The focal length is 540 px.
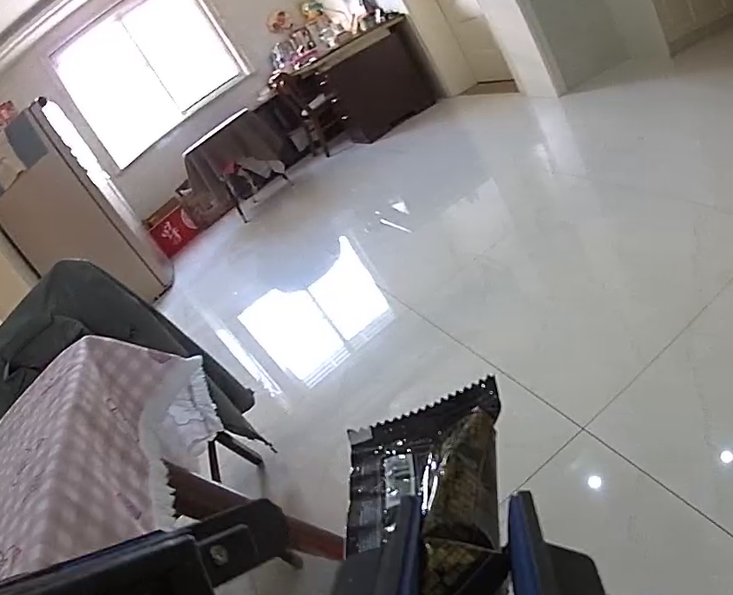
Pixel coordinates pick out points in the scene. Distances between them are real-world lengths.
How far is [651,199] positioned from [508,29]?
1718mm

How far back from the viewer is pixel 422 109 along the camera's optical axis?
389.0 centimetres

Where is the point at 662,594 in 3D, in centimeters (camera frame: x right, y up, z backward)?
(44.2, -44.7, -62.7)

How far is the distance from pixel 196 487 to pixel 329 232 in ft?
6.967

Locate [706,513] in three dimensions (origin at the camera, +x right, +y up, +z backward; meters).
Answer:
(0.548, -0.341, -0.686)

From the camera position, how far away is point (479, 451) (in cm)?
13.8

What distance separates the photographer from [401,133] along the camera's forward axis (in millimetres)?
3601

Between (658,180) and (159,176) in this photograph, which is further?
(159,176)

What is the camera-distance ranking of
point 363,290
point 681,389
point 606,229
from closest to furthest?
point 681,389 < point 606,229 < point 363,290

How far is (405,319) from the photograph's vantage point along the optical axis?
166.0 centimetres

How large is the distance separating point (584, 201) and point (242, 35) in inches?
164.77

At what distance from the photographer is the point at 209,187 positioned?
3922 millimetres

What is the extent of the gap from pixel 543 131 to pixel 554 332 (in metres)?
1.466

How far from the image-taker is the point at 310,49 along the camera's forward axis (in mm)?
4471

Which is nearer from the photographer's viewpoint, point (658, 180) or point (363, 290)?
point (658, 180)

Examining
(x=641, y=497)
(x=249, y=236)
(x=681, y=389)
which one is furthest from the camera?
(x=249, y=236)

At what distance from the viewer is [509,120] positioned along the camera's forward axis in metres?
2.725

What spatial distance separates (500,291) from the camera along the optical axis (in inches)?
59.12

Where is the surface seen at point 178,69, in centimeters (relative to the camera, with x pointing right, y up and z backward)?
(-182.5, 216.7, -450.0)

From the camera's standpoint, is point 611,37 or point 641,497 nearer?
point 641,497

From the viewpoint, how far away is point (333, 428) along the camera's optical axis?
142.5 cm

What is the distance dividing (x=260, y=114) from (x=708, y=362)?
152.30 inches

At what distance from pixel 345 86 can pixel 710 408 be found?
3414 mm
